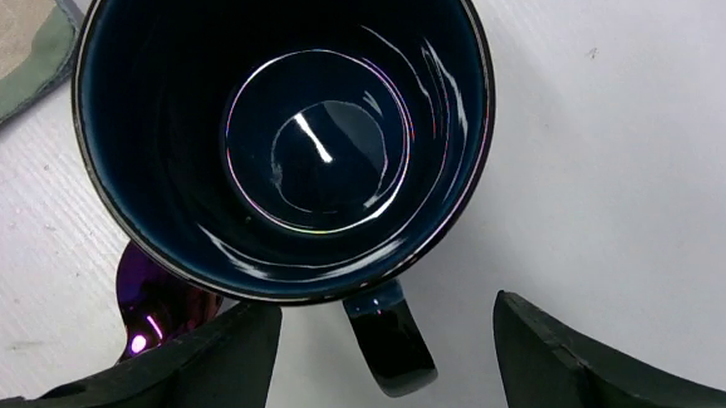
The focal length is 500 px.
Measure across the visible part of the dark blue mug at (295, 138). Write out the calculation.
Real size ≈ 8.7 cm
Edge pixels: (74, 87), (476, 181)
Size in pixels = √((476 − 74)² + (181 − 87)²) = 413 px
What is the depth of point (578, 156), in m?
0.194
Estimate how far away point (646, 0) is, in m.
0.192
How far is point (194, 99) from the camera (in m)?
0.142
